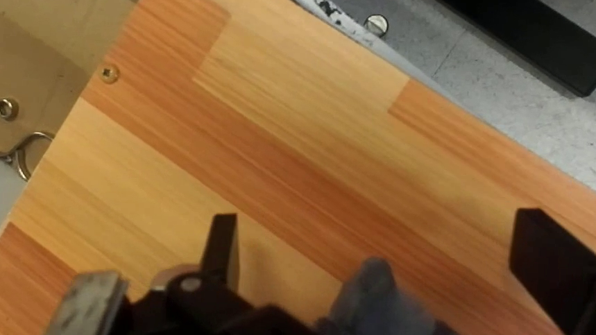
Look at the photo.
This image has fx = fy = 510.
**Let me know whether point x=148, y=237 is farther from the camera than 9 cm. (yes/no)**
yes

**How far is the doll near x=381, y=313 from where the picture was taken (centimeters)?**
18.0 cm

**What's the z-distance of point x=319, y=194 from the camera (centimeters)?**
19.4 cm

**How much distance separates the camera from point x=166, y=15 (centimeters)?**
20.7 cm

